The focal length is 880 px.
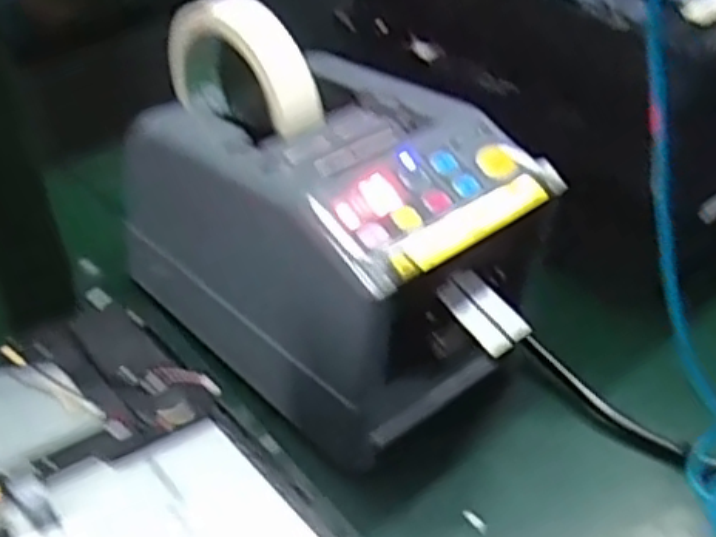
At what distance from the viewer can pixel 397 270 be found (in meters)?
0.326

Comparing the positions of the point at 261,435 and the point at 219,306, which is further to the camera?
the point at 219,306

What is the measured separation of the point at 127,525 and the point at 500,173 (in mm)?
209

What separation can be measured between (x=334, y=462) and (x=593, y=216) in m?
0.211

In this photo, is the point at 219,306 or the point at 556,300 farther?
the point at 556,300

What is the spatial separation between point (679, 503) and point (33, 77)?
1237mm

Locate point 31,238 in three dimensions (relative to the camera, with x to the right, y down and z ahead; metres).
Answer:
(-0.158, -0.015, 0.426)

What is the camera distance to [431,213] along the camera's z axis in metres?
0.345

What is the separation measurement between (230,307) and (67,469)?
0.585 feet

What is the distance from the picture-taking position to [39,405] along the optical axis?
0.259 metres

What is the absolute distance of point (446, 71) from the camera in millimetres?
515

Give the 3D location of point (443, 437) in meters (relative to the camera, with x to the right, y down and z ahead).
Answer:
(0.040, 0.080, 0.413)

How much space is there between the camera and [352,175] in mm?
347

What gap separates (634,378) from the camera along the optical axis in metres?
0.501

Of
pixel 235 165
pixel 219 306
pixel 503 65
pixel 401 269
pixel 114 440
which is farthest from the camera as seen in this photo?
pixel 503 65

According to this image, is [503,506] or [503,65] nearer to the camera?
[503,506]

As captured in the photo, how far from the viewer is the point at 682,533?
14.72 inches

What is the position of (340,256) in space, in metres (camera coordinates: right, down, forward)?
(-0.007, -0.004, 0.329)

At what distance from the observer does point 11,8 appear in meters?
1.297

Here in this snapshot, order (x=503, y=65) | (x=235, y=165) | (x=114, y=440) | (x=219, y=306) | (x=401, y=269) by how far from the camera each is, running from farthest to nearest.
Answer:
(x=503, y=65) → (x=219, y=306) → (x=235, y=165) → (x=401, y=269) → (x=114, y=440)

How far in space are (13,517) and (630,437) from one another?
0.942 feet

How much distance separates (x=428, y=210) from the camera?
1.134ft

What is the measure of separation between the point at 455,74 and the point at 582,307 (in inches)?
5.99
